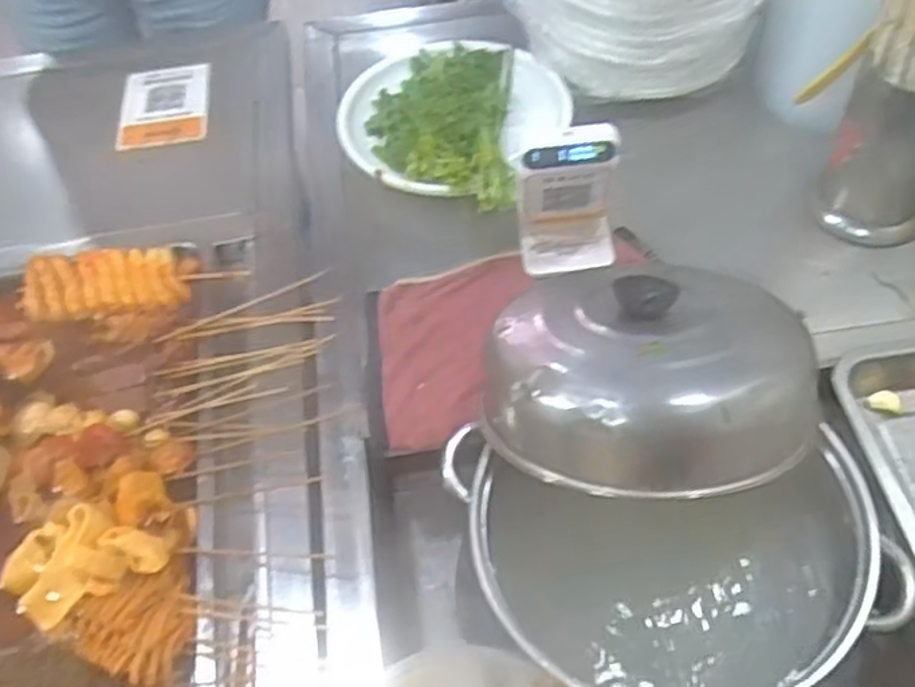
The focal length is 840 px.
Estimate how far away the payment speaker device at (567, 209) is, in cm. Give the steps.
Opposite edges: (569, 127), (569, 272)
True span ≈ 13.2 cm
Span in the image = 272 − 127 = 145 px
Distance from the camera = focal length × true span / span in the image = 840 × 13.2 / 145 = 76.5 cm
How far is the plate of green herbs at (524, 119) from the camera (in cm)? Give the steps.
Opposite edges: (334, 119), (573, 117)
True span ≈ 25.7 cm
Span in the image = √((573 − 334)² + (119 − 117)²) = 239 px
Distance from the camera = focal length × true span / span in the image = 840 × 25.7 / 239 = 90.3 cm
